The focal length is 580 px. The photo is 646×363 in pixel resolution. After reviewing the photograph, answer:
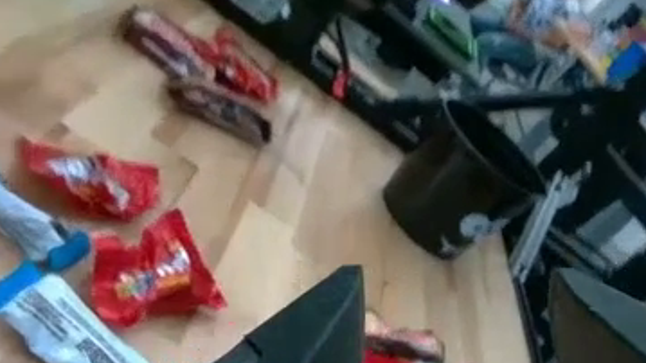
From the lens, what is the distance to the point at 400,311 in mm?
480

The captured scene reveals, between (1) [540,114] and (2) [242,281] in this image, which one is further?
(1) [540,114]

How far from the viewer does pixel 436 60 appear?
3.337ft

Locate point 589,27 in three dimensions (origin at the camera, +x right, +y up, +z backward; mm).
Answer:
(1750, 1017, -3639)

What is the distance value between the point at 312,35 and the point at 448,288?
331 mm

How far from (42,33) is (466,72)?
73.5 cm

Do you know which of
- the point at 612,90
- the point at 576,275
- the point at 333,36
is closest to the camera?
the point at 576,275

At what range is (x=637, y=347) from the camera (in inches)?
2.70

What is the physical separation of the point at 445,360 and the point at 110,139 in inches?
11.92

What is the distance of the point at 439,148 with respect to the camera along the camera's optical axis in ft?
1.790

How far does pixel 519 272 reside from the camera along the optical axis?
68.6 centimetres

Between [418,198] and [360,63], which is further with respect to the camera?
[360,63]

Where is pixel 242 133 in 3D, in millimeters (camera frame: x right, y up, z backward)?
(-67, 41, -515)

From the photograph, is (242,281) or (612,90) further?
(612,90)

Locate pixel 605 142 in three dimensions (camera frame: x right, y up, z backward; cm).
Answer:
(35.4, 4.9, -69.1)

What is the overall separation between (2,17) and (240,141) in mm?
186

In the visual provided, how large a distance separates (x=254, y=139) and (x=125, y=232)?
7.30 inches

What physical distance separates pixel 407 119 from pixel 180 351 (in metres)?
0.467

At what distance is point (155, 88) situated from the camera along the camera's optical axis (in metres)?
0.493

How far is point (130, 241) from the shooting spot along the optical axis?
35.6 centimetres

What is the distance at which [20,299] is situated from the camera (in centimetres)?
27.9

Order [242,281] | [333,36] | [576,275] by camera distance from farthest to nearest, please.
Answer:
1. [333,36]
2. [242,281]
3. [576,275]

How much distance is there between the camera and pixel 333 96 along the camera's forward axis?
0.713m
